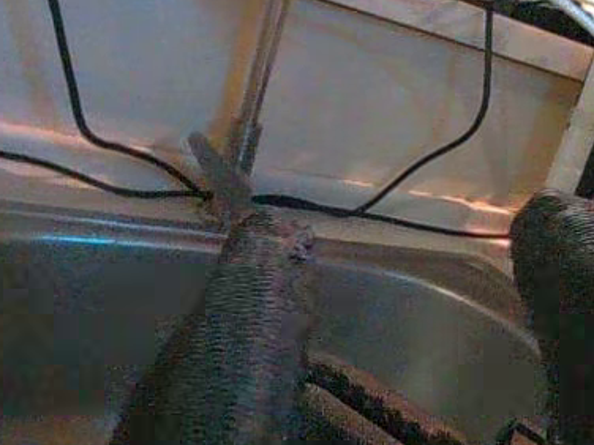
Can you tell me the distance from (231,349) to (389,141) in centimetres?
56.7

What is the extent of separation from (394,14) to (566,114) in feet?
0.827

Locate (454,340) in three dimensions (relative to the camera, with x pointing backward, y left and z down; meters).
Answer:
(-0.543, -0.136, 0.102)

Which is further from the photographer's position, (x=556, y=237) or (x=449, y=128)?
(x=449, y=128)

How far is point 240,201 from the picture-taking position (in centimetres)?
49.7

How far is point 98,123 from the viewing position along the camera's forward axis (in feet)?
1.694

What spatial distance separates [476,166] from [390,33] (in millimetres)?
184

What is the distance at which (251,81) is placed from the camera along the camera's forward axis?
1.630ft

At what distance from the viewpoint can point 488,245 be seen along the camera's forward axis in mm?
661

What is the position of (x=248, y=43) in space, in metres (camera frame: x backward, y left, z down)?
(-0.522, 0.039, -0.148)

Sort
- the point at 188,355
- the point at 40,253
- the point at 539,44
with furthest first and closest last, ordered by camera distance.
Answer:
the point at 539,44 > the point at 40,253 > the point at 188,355

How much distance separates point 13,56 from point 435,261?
385mm

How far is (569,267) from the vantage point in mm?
81

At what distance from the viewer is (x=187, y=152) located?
0.551 metres

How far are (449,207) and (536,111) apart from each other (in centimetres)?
14.0

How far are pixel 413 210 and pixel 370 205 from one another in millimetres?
57

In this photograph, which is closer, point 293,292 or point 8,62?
point 293,292

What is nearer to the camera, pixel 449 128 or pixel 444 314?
pixel 444 314

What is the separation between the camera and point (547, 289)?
0.086 metres

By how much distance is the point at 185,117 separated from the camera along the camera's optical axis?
1.753 feet

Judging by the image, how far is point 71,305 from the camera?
1.539ft

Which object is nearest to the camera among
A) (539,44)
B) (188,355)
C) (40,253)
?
(188,355)

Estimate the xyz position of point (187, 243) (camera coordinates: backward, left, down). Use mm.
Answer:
(-496, 82, 16)
